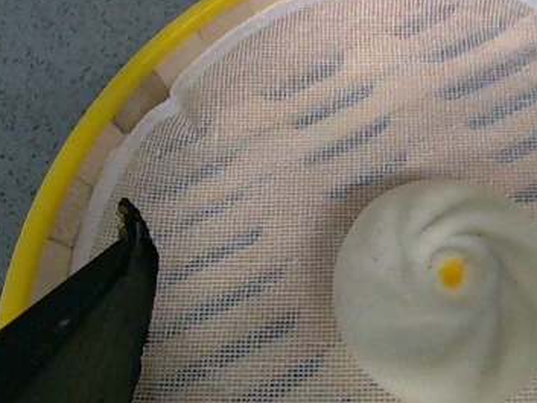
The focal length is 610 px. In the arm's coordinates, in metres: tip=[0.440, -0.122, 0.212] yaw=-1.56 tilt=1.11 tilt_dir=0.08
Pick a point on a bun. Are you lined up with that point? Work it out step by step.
Bun: pixel (449, 292)
Spot straight below the gripper: (405, 319)
Error right in the image ≈ 0.010 m
Error up in the image ≈ 0.005 m
Image right, in the arm's axes = (cos(yaw), sin(yaw)) = (cos(-1.56), sin(-1.56)) = (0.011, -1.000)
Image up, in the arm's axes = (-sin(yaw), cos(yaw)) = (1.000, 0.011)
Move = error right × image right + error up × image up = 0.010 × (0.011, -1.000) + 0.005 × (1.000, 0.011) = (0.005, -0.010) m
Target = tip + move = (0.440, -0.122) + (0.005, -0.010) = (0.445, -0.132) m
Length of the move = √(0.005² + (-0.010)²) = 0.011 m
Lined up (within 0.02 m)? 0.011 < 0.02, so yes
